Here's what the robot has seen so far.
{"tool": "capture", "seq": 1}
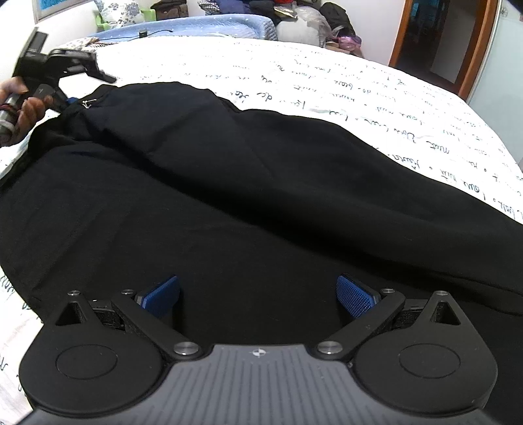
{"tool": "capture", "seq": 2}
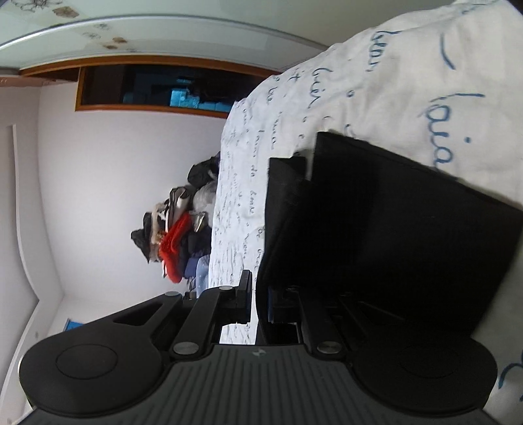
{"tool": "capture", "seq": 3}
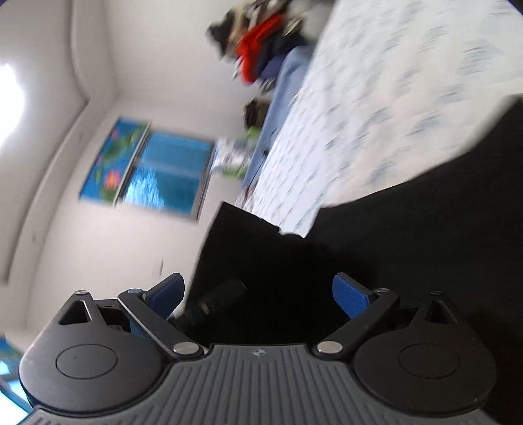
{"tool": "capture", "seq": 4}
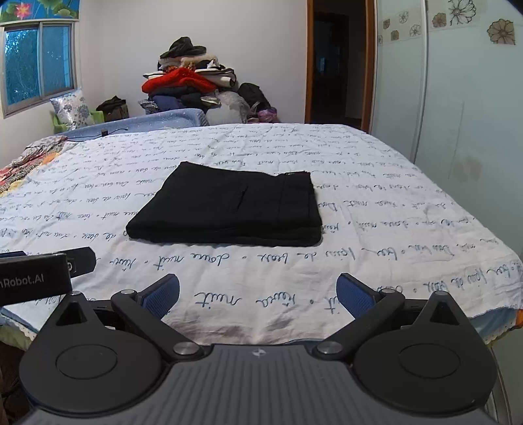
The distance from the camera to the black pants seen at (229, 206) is three hundred fifty millimetres.
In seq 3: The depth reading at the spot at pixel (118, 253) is two thousand one hundred ninety-four millimetres.
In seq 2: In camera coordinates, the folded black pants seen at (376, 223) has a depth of one hundred one millimetres.
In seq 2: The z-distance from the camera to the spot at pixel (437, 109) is sixty-two millimetres.
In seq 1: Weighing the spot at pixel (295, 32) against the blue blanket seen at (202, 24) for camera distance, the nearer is the blue blanket seen at (202, 24).
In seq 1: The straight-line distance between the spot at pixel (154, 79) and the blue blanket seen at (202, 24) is eight hundred ninety-one millimetres.
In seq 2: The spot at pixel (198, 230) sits two thousand one hundred eighty millimetres from the camera.
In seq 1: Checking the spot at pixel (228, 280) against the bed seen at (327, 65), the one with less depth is the spot at pixel (228, 280).
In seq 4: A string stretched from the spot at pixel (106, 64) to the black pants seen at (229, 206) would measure three thousand three hundred twenty-nine millimetres.
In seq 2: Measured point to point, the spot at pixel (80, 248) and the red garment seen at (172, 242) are one thousand five hundred sixty-seven millimetres apart.
